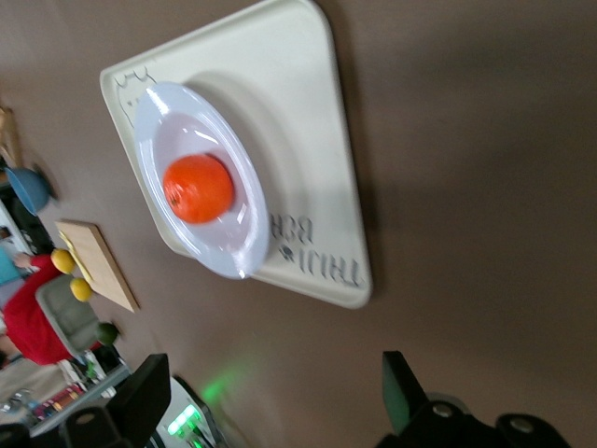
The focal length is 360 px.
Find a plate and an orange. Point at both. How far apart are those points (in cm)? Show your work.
Plate: pixel (179, 125), depth ≈ 39.4 cm
Orange: pixel (198, 182), depth ≈ 35.9 cm
Gap in the image plane ≈ 7.3 cm
Depth gap = 39.4 - 35.9 = 3.5 cm
Total distance = √(gap in the image plane² + depth gap²) = √(7.3² + 3.5²) = 8.1 cm
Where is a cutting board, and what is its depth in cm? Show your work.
Position in the image: (108, 282)
Opposite edges: (74, 221), (122, 306)
Span in the image = √((122 - 74)² + (306 - 221)²) = 98 px
True span ≈ 25.2 cm
Depth = focal length · true span / span in the image = 360 · 25.2 / 98 = 92.6 cm
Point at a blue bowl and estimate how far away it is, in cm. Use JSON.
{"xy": [30, 187], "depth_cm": 92.8}
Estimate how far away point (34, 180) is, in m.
0.938
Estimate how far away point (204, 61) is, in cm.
33.9
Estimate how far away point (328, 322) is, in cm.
40.4
